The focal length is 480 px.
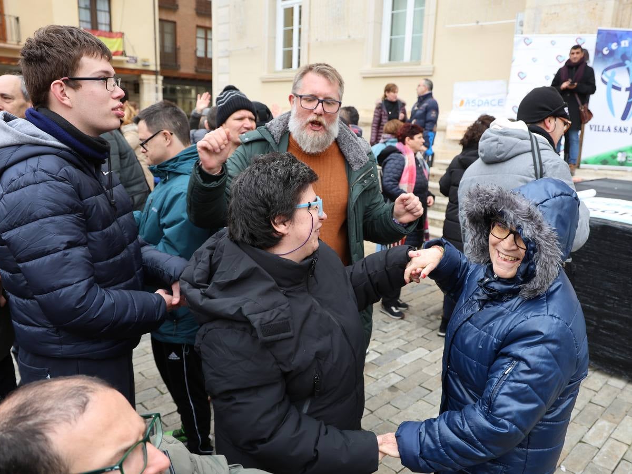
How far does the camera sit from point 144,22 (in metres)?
27.1

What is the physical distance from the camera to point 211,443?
3133mm

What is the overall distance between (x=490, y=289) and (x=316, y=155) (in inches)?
56.4

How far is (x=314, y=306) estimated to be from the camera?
174 centimetres

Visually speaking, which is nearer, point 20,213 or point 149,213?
point 20,213

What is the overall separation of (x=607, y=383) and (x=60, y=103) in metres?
4.37

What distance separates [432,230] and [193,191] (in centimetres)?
651

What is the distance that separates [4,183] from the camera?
5.68 ft

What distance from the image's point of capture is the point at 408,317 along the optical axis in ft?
17.5

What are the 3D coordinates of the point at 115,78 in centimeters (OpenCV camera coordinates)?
(-84, -66, 201)

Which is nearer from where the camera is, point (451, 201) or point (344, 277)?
point (344, 277)

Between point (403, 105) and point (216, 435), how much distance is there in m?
8.91

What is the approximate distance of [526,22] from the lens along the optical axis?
27.7 ft

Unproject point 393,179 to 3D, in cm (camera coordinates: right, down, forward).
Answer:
(84, -62, 519)

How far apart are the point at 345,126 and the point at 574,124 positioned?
642 centimetres

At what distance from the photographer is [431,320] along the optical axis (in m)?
5.26

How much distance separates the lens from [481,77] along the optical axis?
980 cm

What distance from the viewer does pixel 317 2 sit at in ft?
41.9

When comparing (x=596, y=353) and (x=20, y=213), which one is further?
(x=596, y=353)

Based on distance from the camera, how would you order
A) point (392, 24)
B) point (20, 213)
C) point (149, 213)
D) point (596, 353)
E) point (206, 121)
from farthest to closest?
1. point (392, 24)
2. point (206, 121)
3. point (596, 353)
4. point (149, 213)
5. point (20, 213)

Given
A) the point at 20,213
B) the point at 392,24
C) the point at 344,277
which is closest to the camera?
the point at 20,213

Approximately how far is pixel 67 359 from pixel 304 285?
1002 millimetres

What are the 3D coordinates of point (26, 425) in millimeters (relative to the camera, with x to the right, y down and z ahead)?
(-578, 376, 960)
